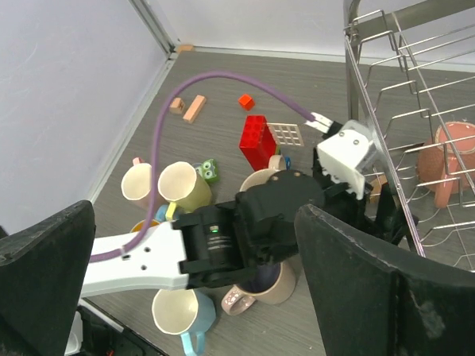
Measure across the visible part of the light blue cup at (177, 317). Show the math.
Physical span ≈ 10.0 cm
Endpoints: (151, 309), (208, 328)
Apparent span = √((208 - 151)² + (328 - 309)²) = 60 px
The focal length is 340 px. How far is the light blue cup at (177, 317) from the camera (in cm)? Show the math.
Depth = focal length · physical span / apparent span = 340 · 10.0 / 60 = 56.7 cm
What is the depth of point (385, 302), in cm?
7.8
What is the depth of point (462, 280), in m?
0.07
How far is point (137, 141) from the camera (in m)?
0.92
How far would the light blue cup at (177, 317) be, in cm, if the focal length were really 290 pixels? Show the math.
Depth = focal length · physical span / apparent span = 290 · 10.0 / 60 = 48.3 cm
